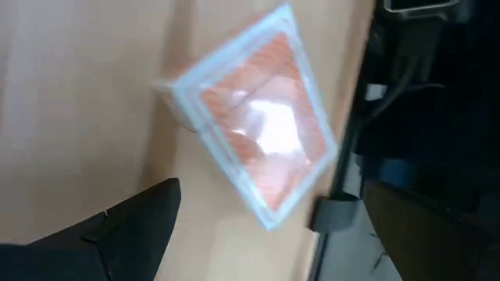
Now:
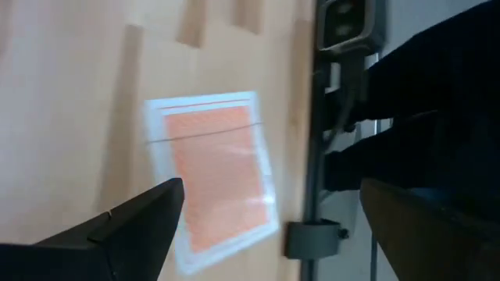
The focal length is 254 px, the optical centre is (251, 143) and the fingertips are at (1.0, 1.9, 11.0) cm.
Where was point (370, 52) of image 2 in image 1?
[448, 23]
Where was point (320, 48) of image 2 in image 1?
[388, 8]
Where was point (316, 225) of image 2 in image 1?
[339, 201]
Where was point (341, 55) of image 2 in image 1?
[410, 21]
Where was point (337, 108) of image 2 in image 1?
[388, 80]
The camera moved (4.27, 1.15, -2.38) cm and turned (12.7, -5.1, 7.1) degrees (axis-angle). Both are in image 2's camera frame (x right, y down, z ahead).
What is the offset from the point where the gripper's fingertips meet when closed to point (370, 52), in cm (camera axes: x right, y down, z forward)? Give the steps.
Match in image 1: (448, 23)
Lens distortion: small
Corrected for the turn = (448, 23) rotated by (-12.7, 5.1, -7.1) degrees = (454, 57)
Shift in x = 454 − 370 = 84 px
Pixels from centre = 454 − 251 = 203 px
Depth = (focal length × move right − pixels from centre × move ahead) ÷ shift = (254 × 4.27 − 203 × (-2.38)) ÷ 84 = (1084.58 − (-483.14)) ÷ 84 = 1567.72 ÷ 84 = 18.7 cm
Right of the camera = (x − centre x) × depth ÷ focal length = (370 − 251) × 18.7 ÷ 254 = 8.8 cm
Down from the camera = (y − centre y) × depth ÷ focal length = (52 − 143) × 18.7 ÷ 254 = -6.7 cm
Offset = (right, down, depth) − fingertips = (8.8, -6.7, 18.7) − (1.0, 1.9, 11.0) = (7.8, -8.6, 7.7) cm
Would closing now pinch that exact spot? no
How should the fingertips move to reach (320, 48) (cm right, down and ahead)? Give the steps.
Match in image 1: (388, 8)
Lens distortion: small
Corrected for the turn = (388, 8) rotated by (-12.7, 5.1, -7.1) degrees = (390, 53)
Shift in x = 390 − 320 = 70 px
Pixels from centre = 390 − 251 = 139 px
Depth = (focal length × move right − pixels from centre × move ahead) ÷ shift = (254 × 4.27 − 139 × (-2.38)) ÷ 70 = (1084.58 − (-330.82)) ÷ 70 = 1415.4 ÷ 70 = 20.2 cm
Right of the camera = (x − centre x) × depth ÷ focal length = (320 − 251) × 20.2 ÷ 254 = 5.5 cm
Down from the camera = (y − centre y) × depth ÷ focal length = (48 − 143) × 20.2 ÷ 254 = -7.6 cm
Offset = (right, down, depth) − fingertips = (5.5, -7.6, 20.2) − (1.0, 1.9, 11.0) = (4.5, -9.5, 9.2) cm
Would closing now pinch that exact spot? no
